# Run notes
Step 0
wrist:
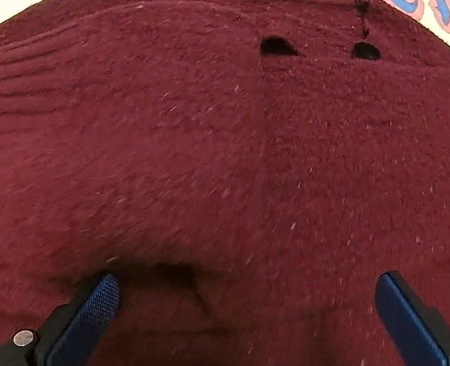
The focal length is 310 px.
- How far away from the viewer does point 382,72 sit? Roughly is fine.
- 7in
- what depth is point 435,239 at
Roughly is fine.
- 6in
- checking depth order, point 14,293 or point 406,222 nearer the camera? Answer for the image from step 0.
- point 14,293
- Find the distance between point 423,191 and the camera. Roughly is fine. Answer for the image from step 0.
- 6in
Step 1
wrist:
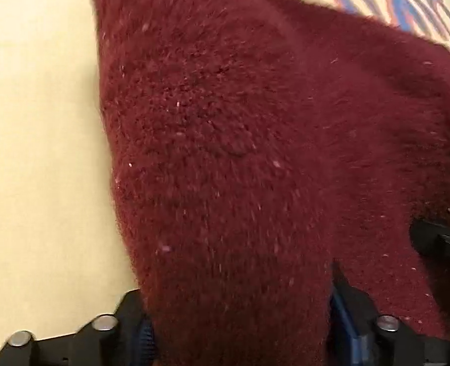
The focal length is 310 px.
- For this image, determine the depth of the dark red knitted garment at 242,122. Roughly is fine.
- 3in
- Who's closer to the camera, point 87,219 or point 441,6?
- point 87,219
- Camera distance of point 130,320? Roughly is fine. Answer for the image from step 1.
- 3in
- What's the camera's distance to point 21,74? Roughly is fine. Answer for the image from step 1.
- 6in
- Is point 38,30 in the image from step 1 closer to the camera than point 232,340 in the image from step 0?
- no
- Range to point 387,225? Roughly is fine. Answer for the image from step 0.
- 6in
